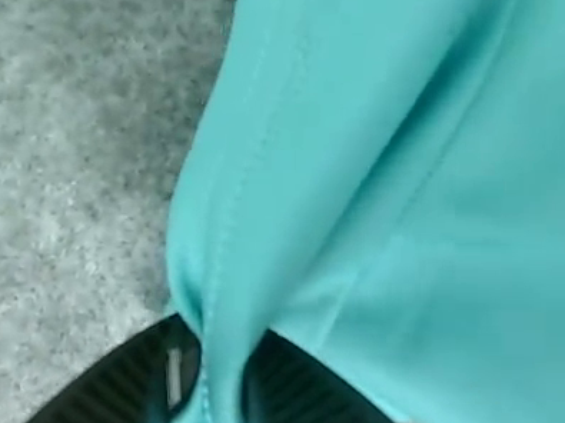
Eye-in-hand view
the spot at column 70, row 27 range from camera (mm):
125
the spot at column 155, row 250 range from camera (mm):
144
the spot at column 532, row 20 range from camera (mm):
123
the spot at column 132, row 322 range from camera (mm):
151
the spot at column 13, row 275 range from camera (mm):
143
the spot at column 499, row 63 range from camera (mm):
125
